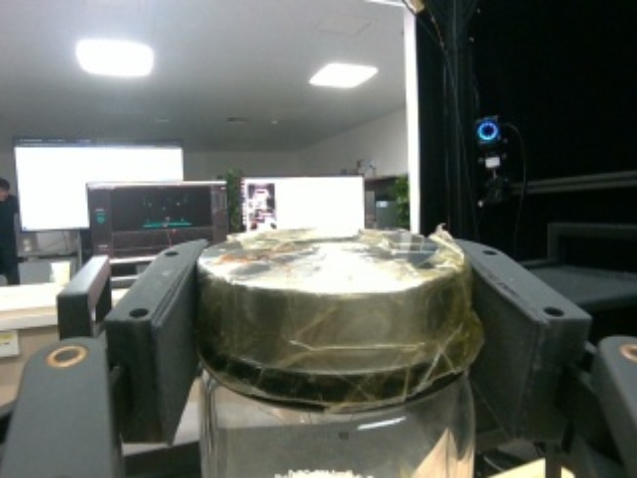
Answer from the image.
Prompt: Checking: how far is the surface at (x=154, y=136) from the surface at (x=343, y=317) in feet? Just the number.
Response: 16.6

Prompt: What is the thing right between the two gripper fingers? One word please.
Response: jar

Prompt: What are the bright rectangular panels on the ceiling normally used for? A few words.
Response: lighting the room

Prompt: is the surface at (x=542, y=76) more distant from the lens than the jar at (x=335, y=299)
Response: yes

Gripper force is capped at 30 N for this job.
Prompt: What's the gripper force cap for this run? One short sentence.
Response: The gripper force cap is 30 N.

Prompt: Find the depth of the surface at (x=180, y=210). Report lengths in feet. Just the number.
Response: 6.2

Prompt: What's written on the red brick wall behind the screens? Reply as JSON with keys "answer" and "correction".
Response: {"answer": null, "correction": "There is no red brick wall; the wall behind the screens is plain and pale."}

